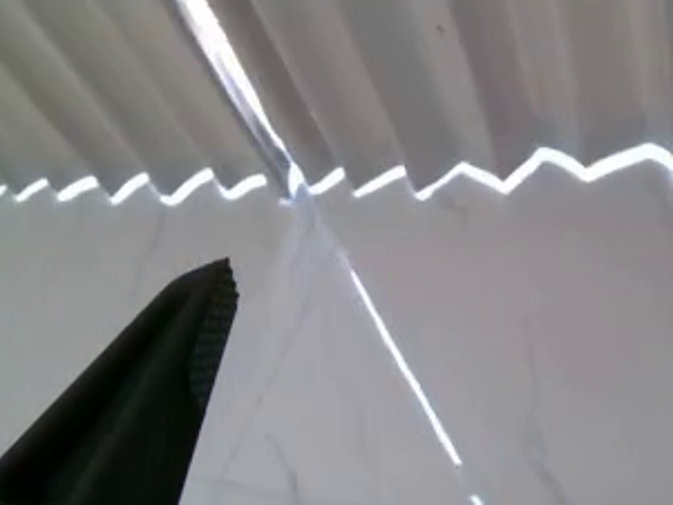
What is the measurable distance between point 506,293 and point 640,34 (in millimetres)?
519

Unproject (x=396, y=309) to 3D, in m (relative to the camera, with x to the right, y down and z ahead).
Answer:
(0.118, 0.112, 1.426)

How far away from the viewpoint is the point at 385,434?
126.0cm

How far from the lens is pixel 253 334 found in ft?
5.037

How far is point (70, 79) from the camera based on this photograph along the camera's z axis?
5.971 feet

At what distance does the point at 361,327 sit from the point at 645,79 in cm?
71.2

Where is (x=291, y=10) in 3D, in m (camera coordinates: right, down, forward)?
(-0.080, -0.462, 1.458)

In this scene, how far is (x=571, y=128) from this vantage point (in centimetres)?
144.6

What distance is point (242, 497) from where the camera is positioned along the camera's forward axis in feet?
4.252

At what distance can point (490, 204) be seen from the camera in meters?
1.502

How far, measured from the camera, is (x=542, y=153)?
151.1 centimetres

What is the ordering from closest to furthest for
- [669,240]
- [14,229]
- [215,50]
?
[669,240]
[215,50]
[14,229]

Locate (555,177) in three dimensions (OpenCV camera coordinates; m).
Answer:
(0.450, -0.155, 1.472)

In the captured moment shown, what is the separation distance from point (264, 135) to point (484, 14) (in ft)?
2.050

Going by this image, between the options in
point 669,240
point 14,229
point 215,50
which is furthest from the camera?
point 14,229

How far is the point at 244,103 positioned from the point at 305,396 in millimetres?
687

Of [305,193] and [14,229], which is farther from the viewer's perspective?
[14,229]

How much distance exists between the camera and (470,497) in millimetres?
1123

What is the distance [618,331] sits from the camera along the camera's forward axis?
47.45 inches

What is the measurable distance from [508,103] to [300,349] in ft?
2.103

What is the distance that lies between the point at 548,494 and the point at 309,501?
40.7 centimetres
